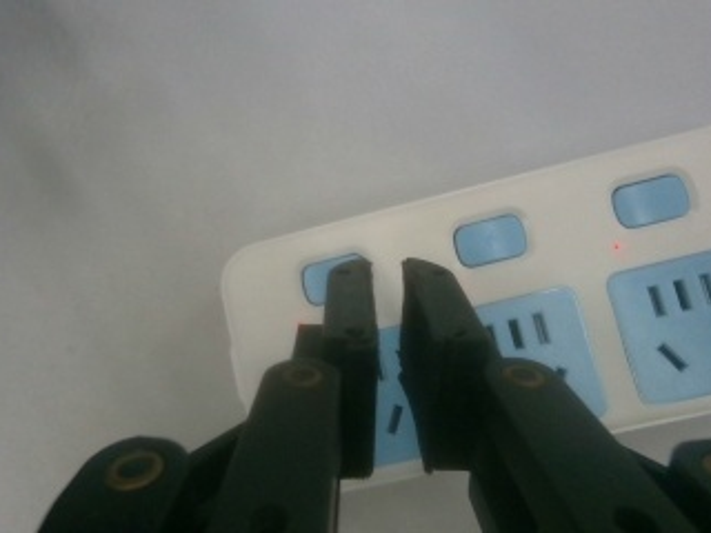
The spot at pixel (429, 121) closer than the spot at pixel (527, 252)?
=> no
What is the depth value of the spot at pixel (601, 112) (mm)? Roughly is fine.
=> Depth: 157 mm.
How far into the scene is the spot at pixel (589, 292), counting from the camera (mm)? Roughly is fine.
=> 124 mm from the camera.
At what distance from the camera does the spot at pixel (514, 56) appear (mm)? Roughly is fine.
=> Estimated at 160 mm.
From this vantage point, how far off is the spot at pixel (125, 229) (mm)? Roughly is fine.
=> It's 166 mm away.
